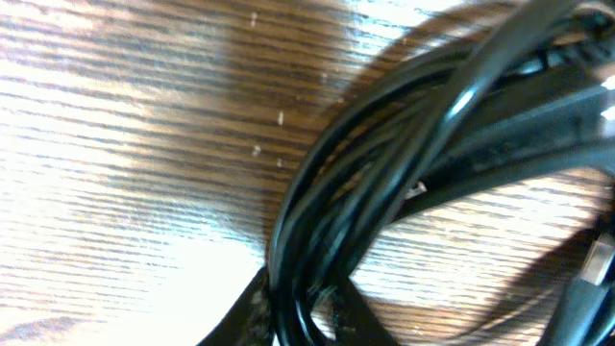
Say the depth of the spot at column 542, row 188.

9.1 cm

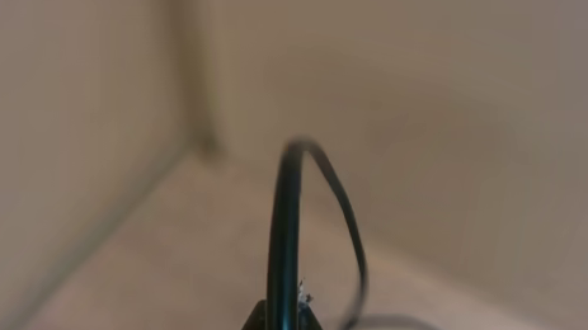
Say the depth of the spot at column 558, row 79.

25.4 cm

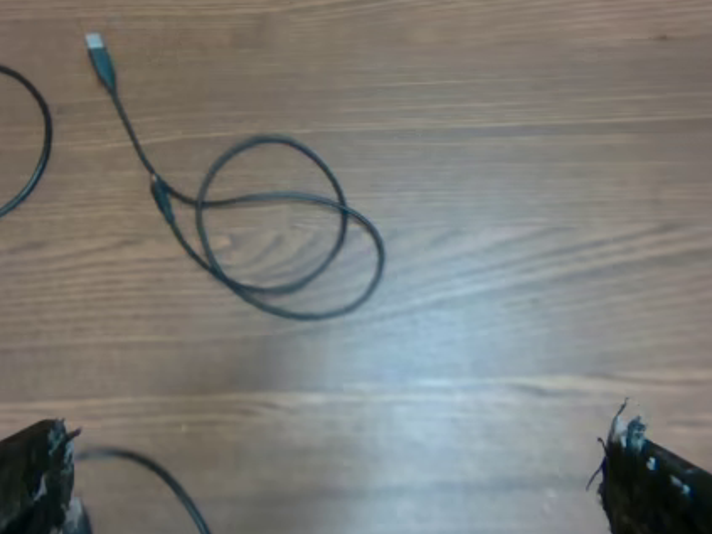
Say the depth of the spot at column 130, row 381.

40.4 cm

